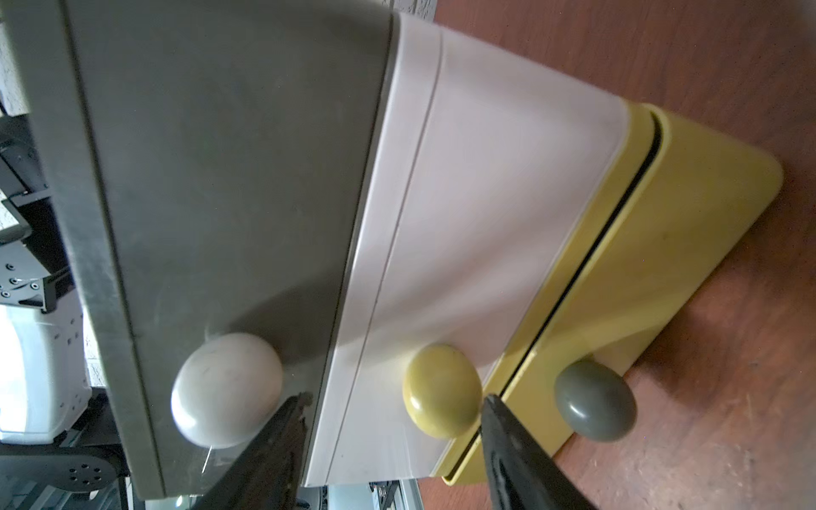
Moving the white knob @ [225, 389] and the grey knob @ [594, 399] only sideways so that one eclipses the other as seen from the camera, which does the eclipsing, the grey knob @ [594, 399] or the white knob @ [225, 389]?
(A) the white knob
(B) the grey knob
A
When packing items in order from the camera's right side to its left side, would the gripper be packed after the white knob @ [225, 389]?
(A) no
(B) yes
A
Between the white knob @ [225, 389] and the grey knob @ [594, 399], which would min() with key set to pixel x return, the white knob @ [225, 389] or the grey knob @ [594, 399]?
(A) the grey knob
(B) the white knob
B
